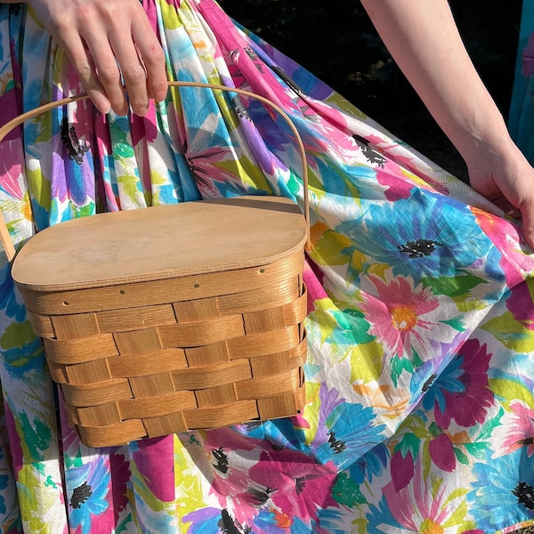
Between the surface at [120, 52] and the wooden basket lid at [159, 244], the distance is 142 millimeters.
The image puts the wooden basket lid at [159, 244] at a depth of 761 millimeters.
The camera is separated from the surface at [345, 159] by 826 millimeters.
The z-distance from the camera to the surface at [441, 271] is 817 millimeters.
